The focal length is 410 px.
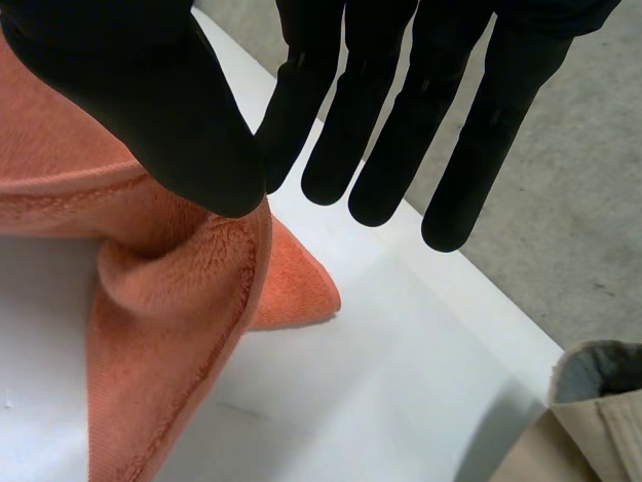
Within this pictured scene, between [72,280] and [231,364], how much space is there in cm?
13.2

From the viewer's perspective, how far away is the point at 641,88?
507 millimetres

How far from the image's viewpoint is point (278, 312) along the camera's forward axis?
35.5 cm

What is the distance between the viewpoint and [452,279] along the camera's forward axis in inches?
23.07

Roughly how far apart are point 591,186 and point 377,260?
325 millimetres

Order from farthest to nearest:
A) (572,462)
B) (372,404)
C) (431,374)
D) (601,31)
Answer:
(601,31) > (431,374) > (372,404) > (572,462)

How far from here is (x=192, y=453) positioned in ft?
0.826

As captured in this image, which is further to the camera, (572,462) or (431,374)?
(431,374)

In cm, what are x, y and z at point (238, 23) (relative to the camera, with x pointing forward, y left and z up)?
(85.8, 17.6, 46.8)

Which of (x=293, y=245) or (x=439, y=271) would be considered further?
(x=439, y=271)

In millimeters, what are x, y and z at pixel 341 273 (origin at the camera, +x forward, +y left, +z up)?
(456, -23, -37)

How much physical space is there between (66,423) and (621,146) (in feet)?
2.179

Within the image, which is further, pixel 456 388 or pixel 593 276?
pixel 593 276

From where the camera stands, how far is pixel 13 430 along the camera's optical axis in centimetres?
22.2

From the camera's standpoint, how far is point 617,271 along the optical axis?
56.4 centimetres

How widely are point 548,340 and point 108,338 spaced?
23.82 inches

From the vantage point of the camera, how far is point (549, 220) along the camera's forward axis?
0.599 meters

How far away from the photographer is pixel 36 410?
0.232m

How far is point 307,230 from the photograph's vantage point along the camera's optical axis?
481mm

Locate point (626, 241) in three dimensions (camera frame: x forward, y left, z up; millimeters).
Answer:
(551, -418, 0)

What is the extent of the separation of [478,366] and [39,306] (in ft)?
1.414

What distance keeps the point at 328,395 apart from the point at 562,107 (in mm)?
508

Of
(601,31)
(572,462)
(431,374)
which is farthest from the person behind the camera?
(601,31)
